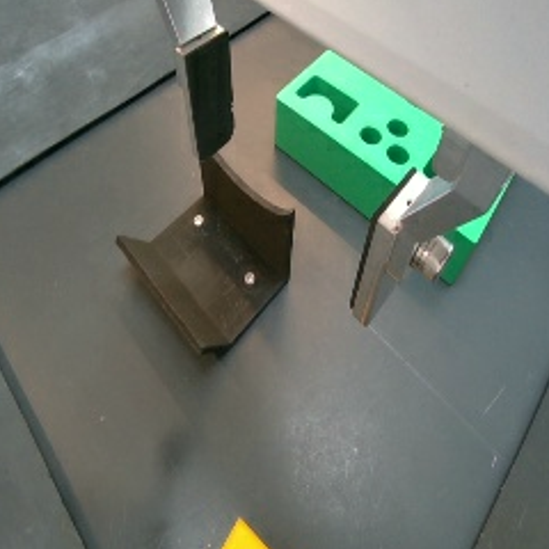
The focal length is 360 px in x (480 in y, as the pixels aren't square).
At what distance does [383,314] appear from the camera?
0.331m

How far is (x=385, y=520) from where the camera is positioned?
256 mm

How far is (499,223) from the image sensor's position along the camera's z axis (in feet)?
1.264

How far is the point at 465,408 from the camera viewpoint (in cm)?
29.4

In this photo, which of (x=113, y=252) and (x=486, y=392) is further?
(x=113, y=252)

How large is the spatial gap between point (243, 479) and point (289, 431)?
1.75 inches

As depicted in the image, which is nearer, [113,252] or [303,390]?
[303,390]

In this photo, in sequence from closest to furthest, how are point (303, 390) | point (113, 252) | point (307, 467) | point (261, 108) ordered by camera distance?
point (307, 467) → point (303, 390) → point (113, 252) → point (261, 108)

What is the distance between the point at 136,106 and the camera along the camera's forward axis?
0.455 m

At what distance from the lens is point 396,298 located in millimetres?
339

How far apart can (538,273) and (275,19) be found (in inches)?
17.53

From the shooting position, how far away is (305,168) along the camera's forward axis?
1.355 feet

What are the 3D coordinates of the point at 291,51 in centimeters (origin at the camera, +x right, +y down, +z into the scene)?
(2.5, -24.4, 52.0)

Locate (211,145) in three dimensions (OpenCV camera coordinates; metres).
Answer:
(-0.030, -0.045, 0.167)

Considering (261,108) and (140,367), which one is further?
(261,108)

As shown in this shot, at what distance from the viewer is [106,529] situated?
0.810 feet

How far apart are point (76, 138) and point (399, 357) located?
408 millimetres

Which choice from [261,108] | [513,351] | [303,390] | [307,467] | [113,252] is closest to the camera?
[307,467]

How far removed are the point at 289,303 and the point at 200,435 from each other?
0.388 ft

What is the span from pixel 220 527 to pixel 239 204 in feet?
0.661

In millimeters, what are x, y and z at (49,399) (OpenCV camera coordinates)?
(-186, 77, 286)

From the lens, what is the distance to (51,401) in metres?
0.285

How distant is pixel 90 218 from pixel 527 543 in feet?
1.381
